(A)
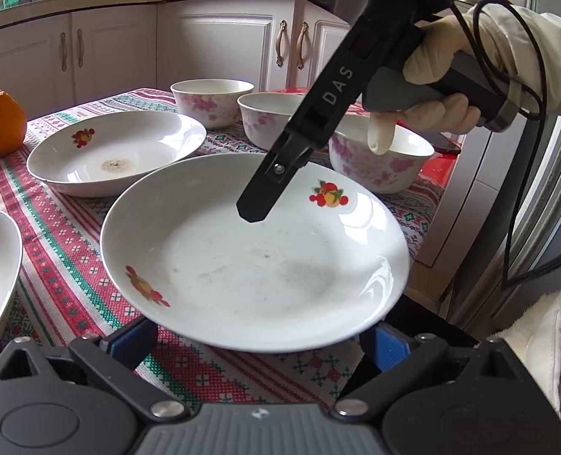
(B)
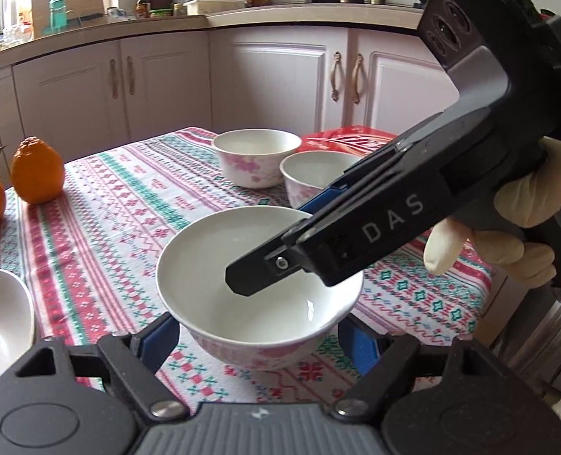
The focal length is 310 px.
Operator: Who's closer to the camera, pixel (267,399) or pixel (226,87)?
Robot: Pixel (267,399).
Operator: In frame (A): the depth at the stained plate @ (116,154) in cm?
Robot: 30 cm.
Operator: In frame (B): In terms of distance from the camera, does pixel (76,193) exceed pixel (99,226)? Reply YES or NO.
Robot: YES.
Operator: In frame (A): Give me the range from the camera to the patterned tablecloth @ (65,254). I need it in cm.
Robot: 18 cm.
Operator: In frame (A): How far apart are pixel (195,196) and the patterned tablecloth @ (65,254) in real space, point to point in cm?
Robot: 10 cm.
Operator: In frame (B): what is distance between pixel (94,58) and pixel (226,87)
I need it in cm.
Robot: 52 cm.
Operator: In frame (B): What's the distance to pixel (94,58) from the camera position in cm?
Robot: 78 cm.
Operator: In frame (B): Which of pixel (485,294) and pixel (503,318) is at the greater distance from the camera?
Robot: Pixel (503,318).
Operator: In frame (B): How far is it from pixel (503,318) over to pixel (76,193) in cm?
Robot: 105 cm.
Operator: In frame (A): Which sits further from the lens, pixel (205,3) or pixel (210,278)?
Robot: Pixel (205,3).
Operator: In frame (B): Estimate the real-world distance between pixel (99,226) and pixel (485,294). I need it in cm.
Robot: 39 cm.
